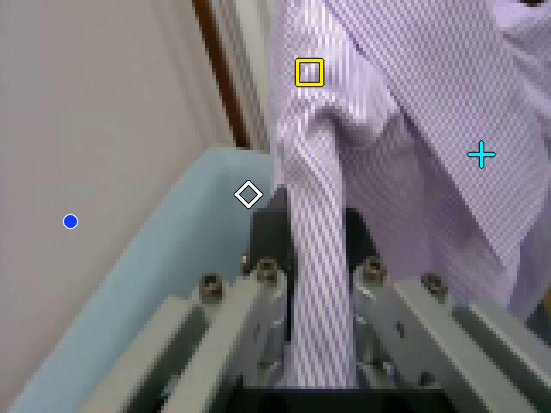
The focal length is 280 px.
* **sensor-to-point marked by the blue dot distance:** 437 mm.
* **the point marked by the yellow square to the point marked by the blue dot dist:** 461 mm.
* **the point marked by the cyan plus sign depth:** 158 mm.
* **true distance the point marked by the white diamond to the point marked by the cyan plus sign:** 541 mm.
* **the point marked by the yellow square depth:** 129 mm.
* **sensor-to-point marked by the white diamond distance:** 668 mm.
